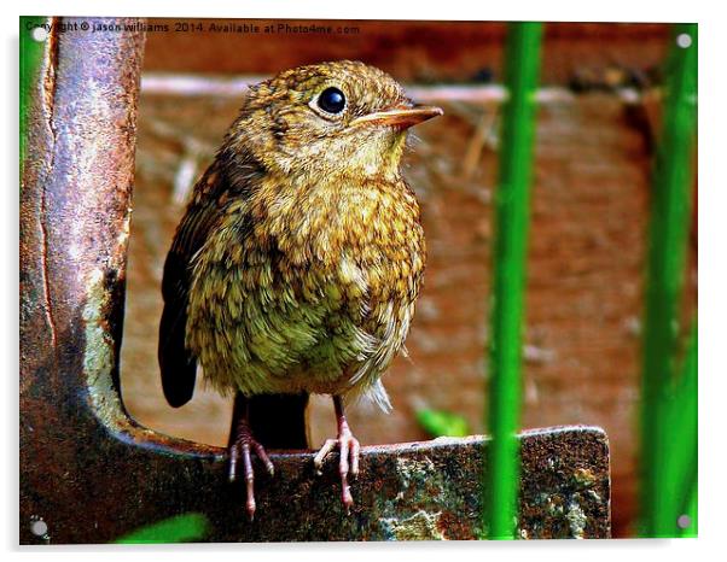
the surface at column 664, row 257 z-depth	0.197 m
sensor-to-bird distance	0.373 m
camera depth of the surface at column 222, row 299	0.376 m
the surface at column 271, row 45 compared to the surface at column 506, row 243, nearer	the surface at column 506, row 243
